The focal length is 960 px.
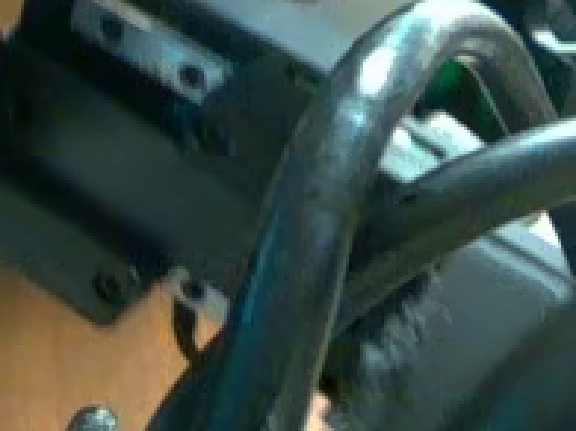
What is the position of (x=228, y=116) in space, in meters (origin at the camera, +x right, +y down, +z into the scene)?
(-0.012, -0.019, 0.182)

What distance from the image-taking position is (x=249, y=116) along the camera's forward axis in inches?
7.10

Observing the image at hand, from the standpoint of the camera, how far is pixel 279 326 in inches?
3.15

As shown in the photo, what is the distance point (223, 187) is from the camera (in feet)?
0.62

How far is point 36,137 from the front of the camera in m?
0.20

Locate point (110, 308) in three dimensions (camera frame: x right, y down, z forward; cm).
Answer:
(-3.8, 2.0, 20.4)

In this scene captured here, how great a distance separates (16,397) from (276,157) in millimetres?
618

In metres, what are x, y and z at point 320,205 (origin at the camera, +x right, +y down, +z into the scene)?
(0.003, -0.001, 0.084)

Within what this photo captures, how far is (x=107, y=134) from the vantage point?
196 mm

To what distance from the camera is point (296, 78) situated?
0.581 feet

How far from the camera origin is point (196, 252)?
7.81 inches

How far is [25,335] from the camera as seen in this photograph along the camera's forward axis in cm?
81.3

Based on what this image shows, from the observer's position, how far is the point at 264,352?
0.261 ft
